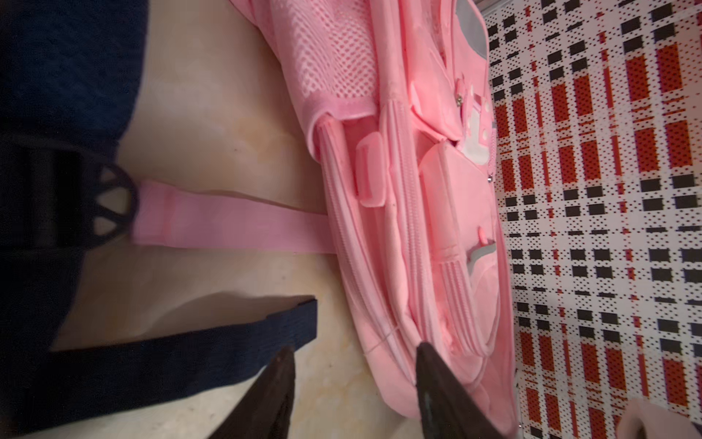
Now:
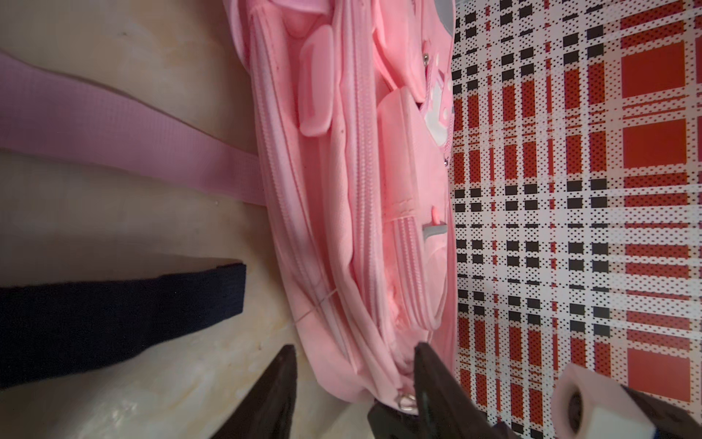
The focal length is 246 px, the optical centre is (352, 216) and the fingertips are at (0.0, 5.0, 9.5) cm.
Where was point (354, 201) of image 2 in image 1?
[407, 256]
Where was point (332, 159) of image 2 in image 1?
[387, 225]
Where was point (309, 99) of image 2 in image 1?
[366, 184]
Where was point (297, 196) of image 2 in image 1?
[362, 254]
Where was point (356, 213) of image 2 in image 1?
[409, 265]
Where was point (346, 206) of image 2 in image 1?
[401, 261]
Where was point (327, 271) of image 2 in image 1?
[390, 311]
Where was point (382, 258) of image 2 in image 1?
[433, 297]
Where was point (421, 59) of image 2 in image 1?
[454, 105]
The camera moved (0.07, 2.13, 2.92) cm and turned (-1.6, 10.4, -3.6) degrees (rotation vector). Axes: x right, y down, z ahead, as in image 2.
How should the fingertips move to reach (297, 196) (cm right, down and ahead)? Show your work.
In image 1: (362, 254)
Lens distortion: small, but non-square pixels can throw off triangulation
Depth by eye ≈ 10.9 cm
Right of the camera = (x - centre x) × depth / focal length = (297 - 352) × 10.9 / 246 = -2.4 cm
Down from the camera = (y - centre y) × depth / focal length = (196 - 216) × 10.9 / 246 = -0.9 cm
Offset = (right, down, depth) - fingertips = (-2.4, -0.9, 10.9) - (0.0, 5.0, 9.5) = (-2.4, -5.9, 1.4) cm
Would closing now pinch that exact spot? no
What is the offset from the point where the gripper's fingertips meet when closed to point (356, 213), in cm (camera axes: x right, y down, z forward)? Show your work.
In image 1: (409, 265)
Lens distortion: small, but non-square pixels can throw off triangulation
Depth by eye ≈ 10.8 cm
Right of the camera = (x - centre x) × depth / focal length = (356 - 352) × 10.8 / 246 = 0.2 cm
Down from the camera = (y - centre y) × depth / focal length = (213 - 216) × 10.8 / 246 = -0.1 cm
Offset = (right, down, depth) - fingertips = (0.2, -0.1, 10.8) - (0.0, 5.0, 9.5) = (0.2, -5.1, 1.3) cm
Would closing now pinch that exact spot? no
